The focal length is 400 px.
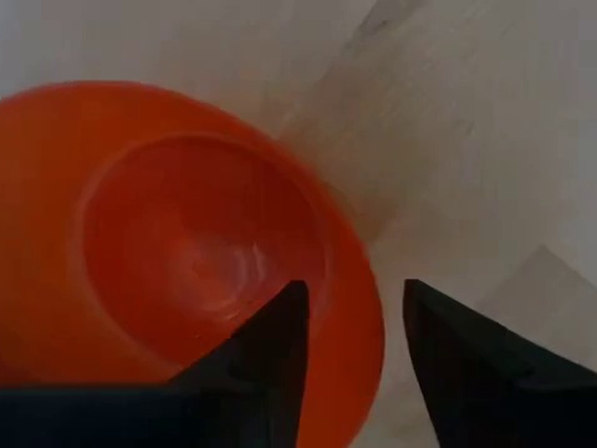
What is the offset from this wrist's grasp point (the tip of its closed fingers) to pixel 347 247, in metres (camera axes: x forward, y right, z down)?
(0.023, -0.001, -0.013)

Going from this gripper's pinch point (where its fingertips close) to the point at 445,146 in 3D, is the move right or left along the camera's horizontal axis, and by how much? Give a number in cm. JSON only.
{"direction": "right", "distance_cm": 3.1}

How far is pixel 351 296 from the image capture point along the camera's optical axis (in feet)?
0.44

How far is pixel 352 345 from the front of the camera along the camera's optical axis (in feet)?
0.43

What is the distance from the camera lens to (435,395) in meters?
0.08

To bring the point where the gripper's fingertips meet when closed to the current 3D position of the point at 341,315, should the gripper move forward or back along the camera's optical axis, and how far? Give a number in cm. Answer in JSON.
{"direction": "forward", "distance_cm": 2.5}

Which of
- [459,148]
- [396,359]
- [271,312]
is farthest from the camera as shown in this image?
[396,359]

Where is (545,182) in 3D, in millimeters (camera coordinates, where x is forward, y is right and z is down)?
(127, 81, -14)

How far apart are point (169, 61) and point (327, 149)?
56 millimetres

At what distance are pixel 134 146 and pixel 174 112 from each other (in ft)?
0.06

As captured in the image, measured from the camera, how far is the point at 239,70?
12.6 centimetres

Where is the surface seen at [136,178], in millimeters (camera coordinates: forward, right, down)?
(132, -52, -14)

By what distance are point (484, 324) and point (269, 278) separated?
0.08m

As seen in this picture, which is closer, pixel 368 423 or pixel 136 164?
pixel 136 164

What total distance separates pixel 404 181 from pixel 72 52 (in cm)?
11.4

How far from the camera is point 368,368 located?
129 mm

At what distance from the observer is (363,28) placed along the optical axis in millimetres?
118

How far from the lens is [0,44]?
0.436 ft

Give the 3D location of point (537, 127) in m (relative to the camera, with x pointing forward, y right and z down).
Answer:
(0.122, 0.075, -0.030)

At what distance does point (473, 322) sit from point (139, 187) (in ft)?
0.35

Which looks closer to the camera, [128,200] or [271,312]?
[271,312]

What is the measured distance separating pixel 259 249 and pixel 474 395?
0.09 meters

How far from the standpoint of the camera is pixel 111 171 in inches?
5.10

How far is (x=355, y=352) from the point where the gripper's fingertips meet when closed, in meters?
0.03

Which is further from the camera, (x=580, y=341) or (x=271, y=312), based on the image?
(x=580, y=341)

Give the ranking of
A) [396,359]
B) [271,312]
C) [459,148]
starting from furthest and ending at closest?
[396,359] → [459,148] → [271,312]

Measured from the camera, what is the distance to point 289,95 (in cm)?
12.7
